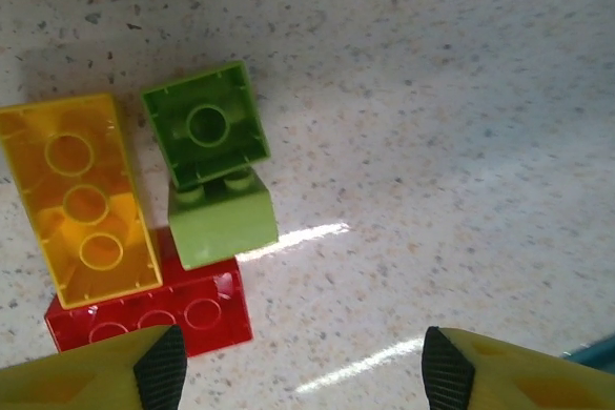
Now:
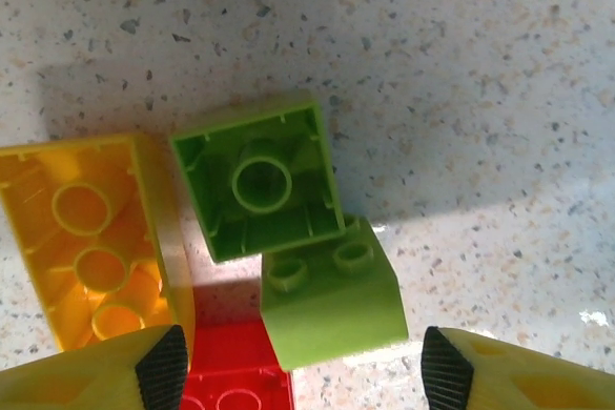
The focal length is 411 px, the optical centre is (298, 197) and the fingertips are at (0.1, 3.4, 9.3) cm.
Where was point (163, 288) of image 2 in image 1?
[137, 214]
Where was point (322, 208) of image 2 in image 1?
[252, 144]
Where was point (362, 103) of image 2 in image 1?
[273, 71]
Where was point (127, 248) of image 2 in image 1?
[107, 184]
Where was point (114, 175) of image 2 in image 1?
[94, 126]
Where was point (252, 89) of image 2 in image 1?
[191, 64]
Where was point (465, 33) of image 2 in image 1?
[339, 18]
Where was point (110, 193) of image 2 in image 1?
[92, 141]
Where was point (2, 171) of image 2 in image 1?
[4, 126]
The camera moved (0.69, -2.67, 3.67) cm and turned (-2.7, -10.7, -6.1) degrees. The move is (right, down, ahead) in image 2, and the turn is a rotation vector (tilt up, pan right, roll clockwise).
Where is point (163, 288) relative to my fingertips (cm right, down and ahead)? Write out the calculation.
In image 1: (137, 214)
Lens distortion: small
Without the rotation = (137, 214) rotated by (2.7, 10.7, 6.1) degrees = (220, 182)
Parallax in y = 182 - 288 = -106 px
Pixels from centre = 182 - 197 = -15 px
Depth = (focal length × move down - pixels from centre × move ahead) / parallax = (411 × (-2.67) - (-15) × 3.67) / (-106) = (-1097.37 - (-55.05)) / (-106) = -1042.32 / (-106) = 9.8 cm
Right of the camera = (x - centre x) × depth / focal length = (163 - 298) × 9.8 / 411 = -3.2 cm
Down from the camera = (y - centre y) × depth / focal length = (288 - 197) × 9.8 / 411 = 2.2 cm
Offset = (right, down, depth) - fingertips = (-3.2, 2.2, 9.8) - (0.1, 3.4, 9.3) = (-3.3, -1.2, 0.5) cm
Between the fingers? maybe
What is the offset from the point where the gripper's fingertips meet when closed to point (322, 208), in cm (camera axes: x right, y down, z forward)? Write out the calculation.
In image 1: (252, 144)
Lens distortion: small
Without the rotation = (252, 144) rotated by (2.7, 10.7, 6.1) degrees = (336, 124)
Parallax in y = 124 - 208 = -84 px
Pixels from centre = 124 - 197 = -73 px
Depth = (focal length × move down - pixels from centre × move ahead) / parallax = (411 × (-2.67) - (-73) × 3.67) / (-84) = (-1097.37 - (-267.91)) / (-84) = -829.46 / (-84) = 9.9 cm
Right of the camera = (x - centre x) × depth / focal length = (322 - 298) × 9.9 / 411 = 0.6 cm
Down from the camera = (y - centre y) × depth / focal length = (208 - 197) × 9.9 / 411 = 0.3 cm
Offset = (right, down, depth) - fingertips = (0.6, 0.3, 9.9) - (0.1, 3.4, 9.3) = (0.5, -3.1, 0.6) cm
Between the fingers? no
